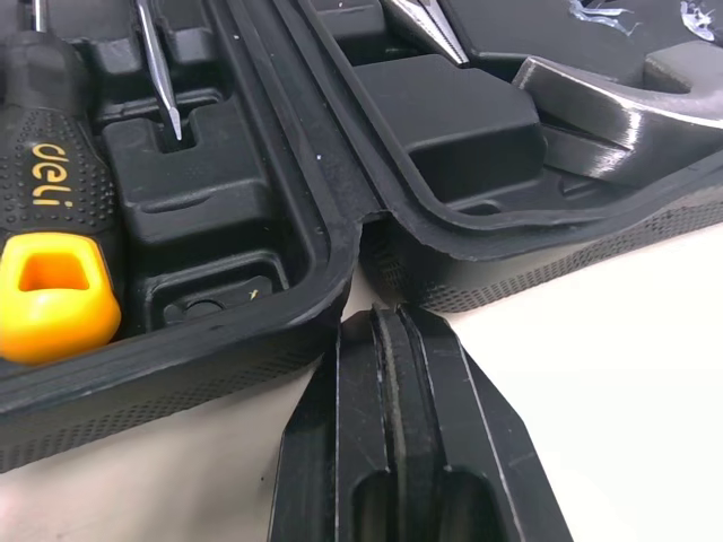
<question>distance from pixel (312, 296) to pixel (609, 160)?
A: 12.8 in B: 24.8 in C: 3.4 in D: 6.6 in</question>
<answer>C</answer>
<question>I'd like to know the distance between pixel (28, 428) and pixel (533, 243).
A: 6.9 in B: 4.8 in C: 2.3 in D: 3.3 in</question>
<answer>D</answer>
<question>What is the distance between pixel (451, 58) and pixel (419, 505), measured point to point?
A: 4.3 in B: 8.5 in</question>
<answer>A</answer>
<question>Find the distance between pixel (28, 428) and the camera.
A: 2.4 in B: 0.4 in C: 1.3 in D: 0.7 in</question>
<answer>A</answer>
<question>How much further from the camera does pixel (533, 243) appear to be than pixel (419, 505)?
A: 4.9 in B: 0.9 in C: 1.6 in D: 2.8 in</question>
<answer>B</answer>
